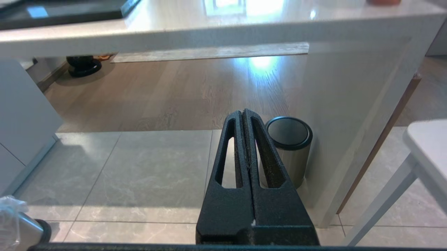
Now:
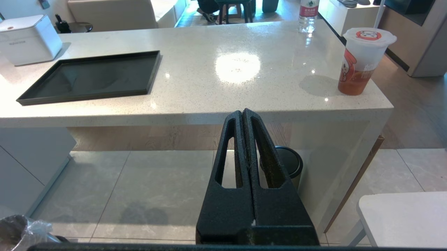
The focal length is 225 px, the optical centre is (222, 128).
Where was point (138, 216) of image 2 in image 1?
[127, 198]
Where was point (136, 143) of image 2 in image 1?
[129, 124]
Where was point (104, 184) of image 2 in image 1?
[91, 165]
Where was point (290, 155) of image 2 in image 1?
[297, 125]
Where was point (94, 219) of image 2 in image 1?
[79, 201]
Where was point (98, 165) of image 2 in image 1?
[86, 146]
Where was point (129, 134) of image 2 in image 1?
[121, 115]
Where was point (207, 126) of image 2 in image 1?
[206, 106]
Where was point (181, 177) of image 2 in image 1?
[175, 157]
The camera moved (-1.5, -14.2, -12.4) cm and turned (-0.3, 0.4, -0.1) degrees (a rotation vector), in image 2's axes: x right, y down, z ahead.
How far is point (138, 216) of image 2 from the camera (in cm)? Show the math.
Same point in image 1: (127, 198)
Lens distortion: small
With the camera's turn undone = (127, 198) rotated by (0.3, -0.4, 0.1) degrees = (125, 197)
Disparity in y = 197 - 216 = -19 px
Pixels from centre = 197 - 128 = 69 px
Depth = (focal length × move down - pixels from centre × move ahead) / disparity = (225 × (-14.2) - 69 × (-12.4)) / (-19) = (-3195 - (-855.6)) / (-19) = -2339.4 / (-19) = 123.1 cm
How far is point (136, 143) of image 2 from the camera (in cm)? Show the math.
Same point in image 1: (129, 124)
Lens distortion: small
With the camera's turn undone = (129, 124) rotated by (0.3, -0.4, 0.1) degrees = (127, 123)
Disparity in y = 123 - 143 = -20 px
Pixels from centre = 123 - 128 = -5 px
Depth = (focal length × move down - pixels from centre × move ahead) / disparity = (225 × (-14.2) - (-5) × (-12.4)) / (-20) = (-3195 - 62) / (-20) = -3257 / (-20) = 162.8 cm
